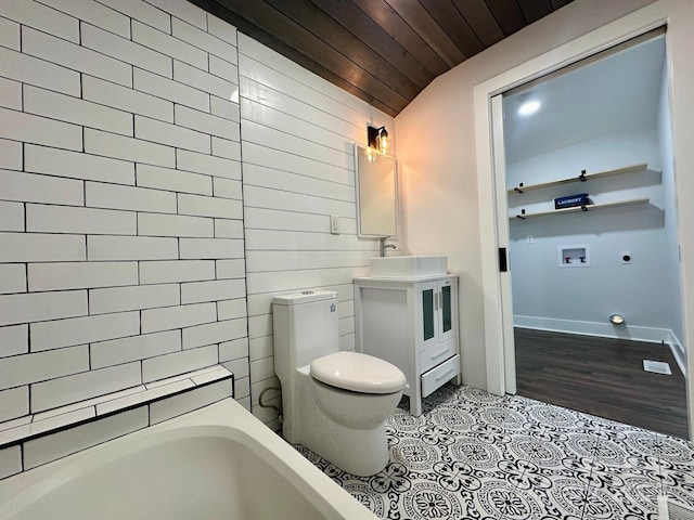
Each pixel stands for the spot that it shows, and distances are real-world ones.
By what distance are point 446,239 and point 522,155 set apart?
2491 millimetres

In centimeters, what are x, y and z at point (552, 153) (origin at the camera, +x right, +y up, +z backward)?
(256, 133, -362)

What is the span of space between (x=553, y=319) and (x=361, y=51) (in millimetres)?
3740

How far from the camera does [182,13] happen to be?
1405mm

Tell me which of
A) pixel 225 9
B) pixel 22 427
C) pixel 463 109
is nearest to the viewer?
pixel 22 427

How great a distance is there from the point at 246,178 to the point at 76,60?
0.76 meters

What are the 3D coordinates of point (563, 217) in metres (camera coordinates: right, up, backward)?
(2.67, 0.53, -3.58)

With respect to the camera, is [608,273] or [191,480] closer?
[191,480]

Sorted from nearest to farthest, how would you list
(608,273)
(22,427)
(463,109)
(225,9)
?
(22,427), (225,9), (463,109), (608,273)

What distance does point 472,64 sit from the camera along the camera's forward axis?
7.01ft

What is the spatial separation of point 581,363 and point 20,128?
3834 millimetres

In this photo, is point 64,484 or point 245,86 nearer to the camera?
point 64,484

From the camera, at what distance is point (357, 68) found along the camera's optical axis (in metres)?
2.05

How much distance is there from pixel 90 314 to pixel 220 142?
3.19 feet

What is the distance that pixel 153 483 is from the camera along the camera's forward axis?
0.99m

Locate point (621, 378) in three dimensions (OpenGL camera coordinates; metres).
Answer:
(2.10, -0.91, -2.22)

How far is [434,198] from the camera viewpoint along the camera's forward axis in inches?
92.7

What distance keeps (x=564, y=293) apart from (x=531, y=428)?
8.55ft

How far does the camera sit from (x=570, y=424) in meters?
1.67

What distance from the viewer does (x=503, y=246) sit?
203 cm

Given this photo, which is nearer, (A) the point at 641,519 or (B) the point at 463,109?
(A) the point at 641,519

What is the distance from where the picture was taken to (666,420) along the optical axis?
1.65 m

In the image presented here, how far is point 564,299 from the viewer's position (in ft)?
11.8
